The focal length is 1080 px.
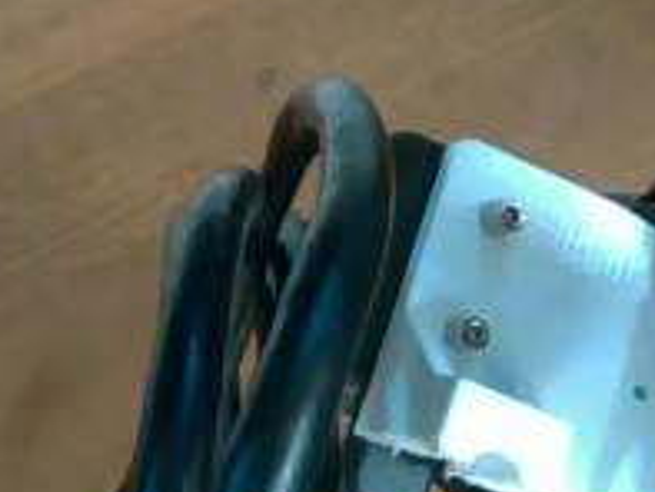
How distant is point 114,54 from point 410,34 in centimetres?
16.3

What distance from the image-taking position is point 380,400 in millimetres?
167

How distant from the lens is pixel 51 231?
0.55 m

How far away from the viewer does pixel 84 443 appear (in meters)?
0.52

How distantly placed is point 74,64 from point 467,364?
45.8cm

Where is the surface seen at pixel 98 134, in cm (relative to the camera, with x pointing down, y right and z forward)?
(-6.0, -12.4, 57.2)

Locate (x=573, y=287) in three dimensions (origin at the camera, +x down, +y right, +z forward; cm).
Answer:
(0.7, 3.9, 18.3)

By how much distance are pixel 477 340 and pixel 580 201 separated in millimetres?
31

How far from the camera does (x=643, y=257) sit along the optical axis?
19.2 cm

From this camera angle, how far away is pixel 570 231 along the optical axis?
0.600ft

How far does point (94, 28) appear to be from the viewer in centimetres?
59.4

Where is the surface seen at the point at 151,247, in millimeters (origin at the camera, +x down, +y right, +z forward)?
(1, -92, 553)

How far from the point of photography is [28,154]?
56.6 cm

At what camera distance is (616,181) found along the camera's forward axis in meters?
0.58

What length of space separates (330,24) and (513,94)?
0.11 m

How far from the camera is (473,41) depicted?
0.61 metres
